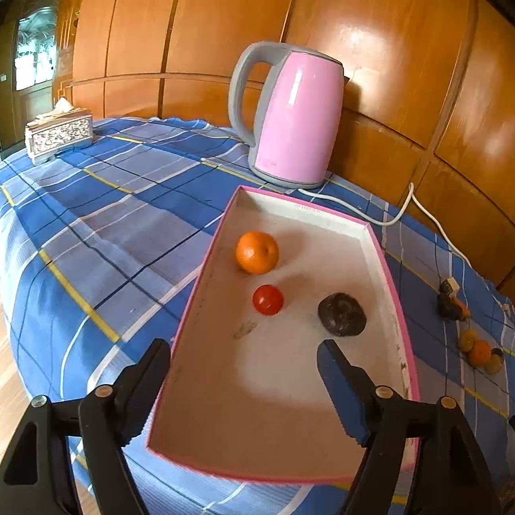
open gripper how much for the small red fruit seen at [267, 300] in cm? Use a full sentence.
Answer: A gripper closing on the small red fruit seen at [267, 300] needs an opening of about 2.6 centimeters.
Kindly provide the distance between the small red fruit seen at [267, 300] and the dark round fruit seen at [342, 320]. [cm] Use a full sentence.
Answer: The distance from the small red fruit seen at [267, 300] to the dark round fruit seen at [342, 320] is 6.5 centimeters.
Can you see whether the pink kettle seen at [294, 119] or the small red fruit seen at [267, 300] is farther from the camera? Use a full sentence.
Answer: Checking the pink kettle seen at [294, 119] against the small red fruit seen at [267, 300], the farther from the camera turns out to be the pink kettle.
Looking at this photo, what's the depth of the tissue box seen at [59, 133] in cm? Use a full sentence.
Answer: Seen from the camera, the tissue box seen at [59, 133] lies at a depth of 35.5 centimeters.
